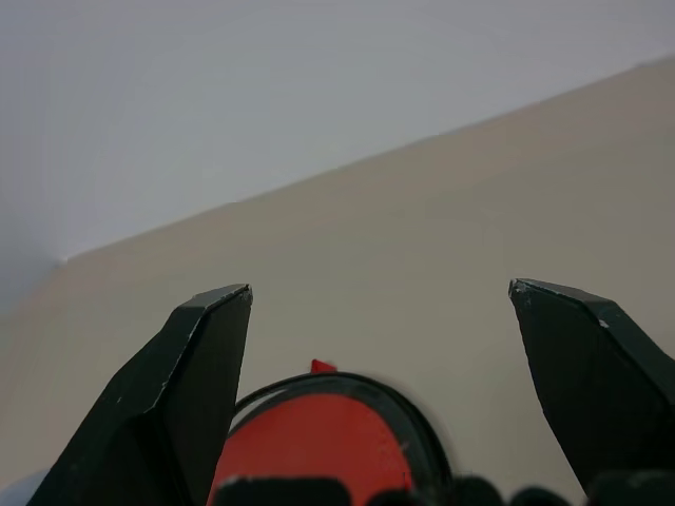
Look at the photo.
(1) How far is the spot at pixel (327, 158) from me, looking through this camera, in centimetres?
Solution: I'd estimate 59.3 cm.
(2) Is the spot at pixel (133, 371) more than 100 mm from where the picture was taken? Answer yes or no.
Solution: no
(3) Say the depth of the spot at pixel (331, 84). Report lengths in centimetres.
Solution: I'd estimate 53.4 cm.
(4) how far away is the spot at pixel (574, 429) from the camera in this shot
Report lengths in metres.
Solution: The spot at pixel (574, 429) sits about 0.076 m away.
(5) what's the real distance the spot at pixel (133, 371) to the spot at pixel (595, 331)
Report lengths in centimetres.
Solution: I get 7.6 cm.
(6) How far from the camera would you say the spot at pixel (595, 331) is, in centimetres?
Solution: Around 7.1 cm.
